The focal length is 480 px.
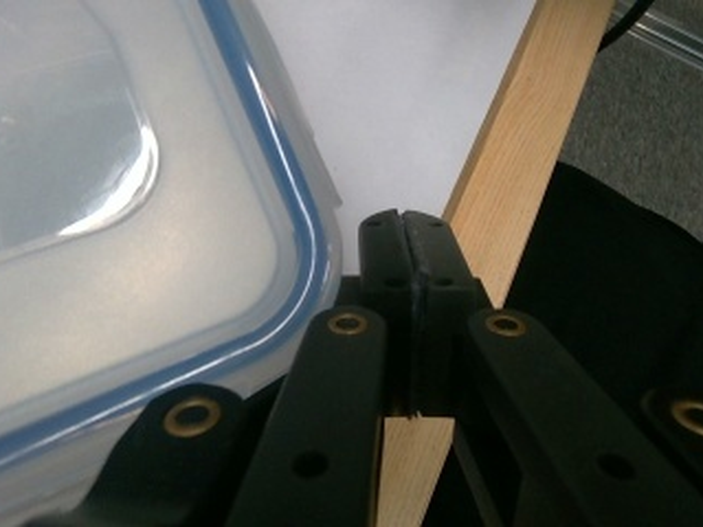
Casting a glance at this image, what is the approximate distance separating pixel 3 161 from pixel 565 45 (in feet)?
0.68

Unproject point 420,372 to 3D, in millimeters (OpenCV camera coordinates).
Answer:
(13, 20, 86)

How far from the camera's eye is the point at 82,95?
0.15 metres

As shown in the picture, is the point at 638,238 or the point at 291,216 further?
the point at 638,238

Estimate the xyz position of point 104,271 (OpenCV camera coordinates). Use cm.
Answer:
(-7.0, 0.2, 13.7)

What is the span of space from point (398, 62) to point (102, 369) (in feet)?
0.45

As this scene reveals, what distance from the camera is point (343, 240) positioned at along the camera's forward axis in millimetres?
146

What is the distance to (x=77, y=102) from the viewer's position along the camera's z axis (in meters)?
0.15

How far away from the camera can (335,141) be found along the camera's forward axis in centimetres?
15.9

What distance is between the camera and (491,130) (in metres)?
0.17

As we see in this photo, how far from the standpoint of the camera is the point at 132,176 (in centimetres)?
14.6

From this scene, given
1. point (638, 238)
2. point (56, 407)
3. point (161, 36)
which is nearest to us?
point (56, 407)

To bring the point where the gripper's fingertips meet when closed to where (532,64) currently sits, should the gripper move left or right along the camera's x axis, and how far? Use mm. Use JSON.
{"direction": "right", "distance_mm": 58}

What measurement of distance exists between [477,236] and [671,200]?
3.207ft

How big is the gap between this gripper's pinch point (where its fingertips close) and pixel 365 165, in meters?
0.06

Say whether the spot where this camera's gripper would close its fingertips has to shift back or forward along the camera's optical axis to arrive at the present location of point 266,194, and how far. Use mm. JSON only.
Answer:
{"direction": "forward", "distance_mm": 39}

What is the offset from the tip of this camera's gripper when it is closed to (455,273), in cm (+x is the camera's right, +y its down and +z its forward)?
(0.6, 0.0, -2.3)

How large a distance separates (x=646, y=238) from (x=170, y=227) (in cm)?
30.0

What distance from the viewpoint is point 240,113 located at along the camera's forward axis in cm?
15.7

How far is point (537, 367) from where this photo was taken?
2.60 inches

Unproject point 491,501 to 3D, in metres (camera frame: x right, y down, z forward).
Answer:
(0.021, 0.036, 0.070)

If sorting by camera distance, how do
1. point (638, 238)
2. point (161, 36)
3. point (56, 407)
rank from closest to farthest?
point (56, 407) → point (161, 36) → point (638, 238)

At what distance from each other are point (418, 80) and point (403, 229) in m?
0.08

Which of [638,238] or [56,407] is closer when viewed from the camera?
[56,407]

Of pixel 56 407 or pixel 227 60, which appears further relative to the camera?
pixel 227 60

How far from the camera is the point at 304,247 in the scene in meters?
0.14
